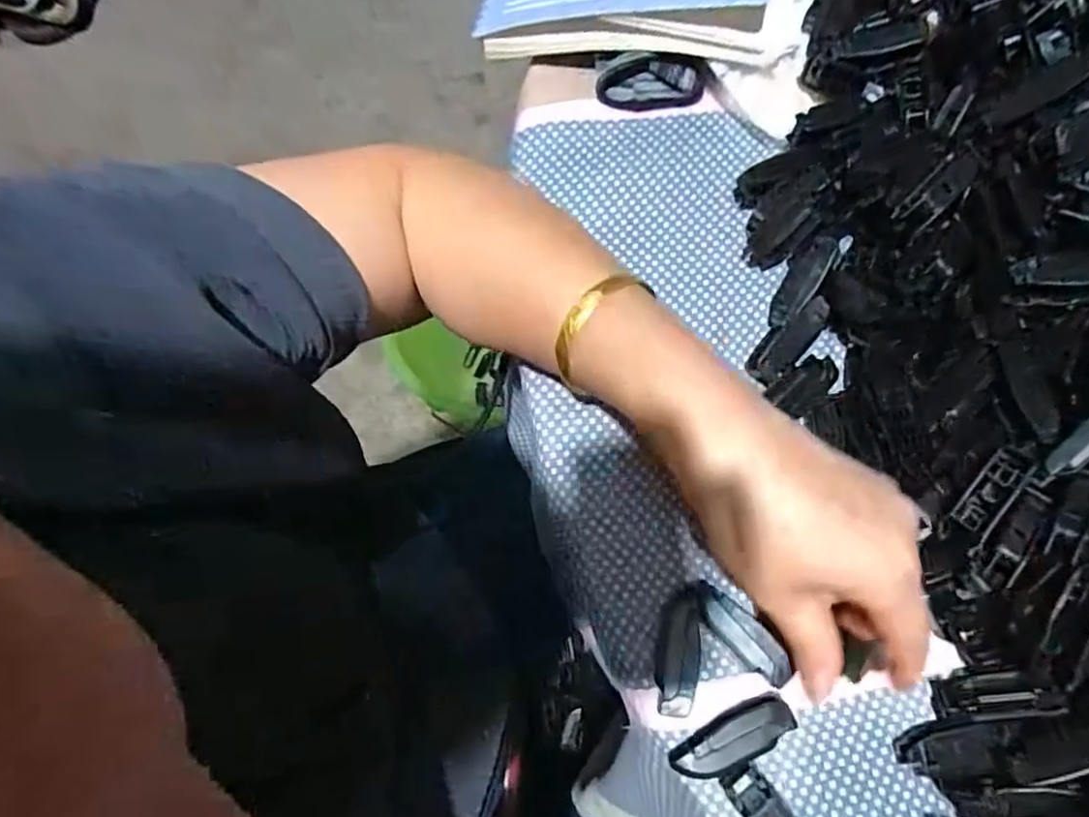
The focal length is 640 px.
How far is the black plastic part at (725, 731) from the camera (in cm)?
27.8
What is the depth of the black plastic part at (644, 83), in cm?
36.0
